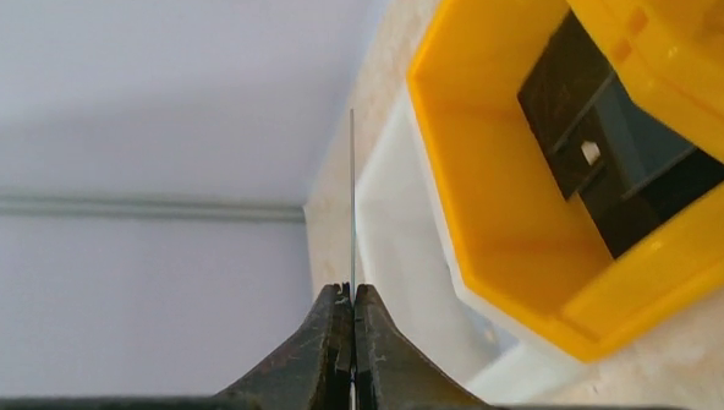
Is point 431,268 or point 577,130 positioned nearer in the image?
point 577,130

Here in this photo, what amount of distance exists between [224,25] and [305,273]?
0.438m

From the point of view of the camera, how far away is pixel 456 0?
26.6 cm

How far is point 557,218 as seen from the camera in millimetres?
260

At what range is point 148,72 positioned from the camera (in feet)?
2.132

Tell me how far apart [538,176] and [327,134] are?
538 millimetres

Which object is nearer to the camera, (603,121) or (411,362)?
(411,362)

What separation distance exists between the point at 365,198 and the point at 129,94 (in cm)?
43.6

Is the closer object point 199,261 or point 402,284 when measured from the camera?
point 402,284

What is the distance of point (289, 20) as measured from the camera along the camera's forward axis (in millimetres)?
611

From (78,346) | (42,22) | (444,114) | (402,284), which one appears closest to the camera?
(444,114)

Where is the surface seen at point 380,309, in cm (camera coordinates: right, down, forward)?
(0.4, 2.4, 12.0)

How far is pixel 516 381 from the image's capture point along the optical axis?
26.7 cm

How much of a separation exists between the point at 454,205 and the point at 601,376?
11.5cm

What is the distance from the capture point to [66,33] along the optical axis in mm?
588

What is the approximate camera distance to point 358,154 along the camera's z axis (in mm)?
652

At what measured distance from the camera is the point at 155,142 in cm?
76.1

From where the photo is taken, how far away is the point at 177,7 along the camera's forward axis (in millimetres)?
579

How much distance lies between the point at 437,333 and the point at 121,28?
487mm

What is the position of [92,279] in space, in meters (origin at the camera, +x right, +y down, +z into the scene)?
(-0.407, 0.113, 0.795)

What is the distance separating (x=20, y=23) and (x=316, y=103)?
0.348 m

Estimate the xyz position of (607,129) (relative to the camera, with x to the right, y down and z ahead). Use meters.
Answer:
(0.112, -0.035, 0.241)

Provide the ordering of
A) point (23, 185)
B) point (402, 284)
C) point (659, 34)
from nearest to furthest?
point (659, 34), point (402, 284), point (23, 185)
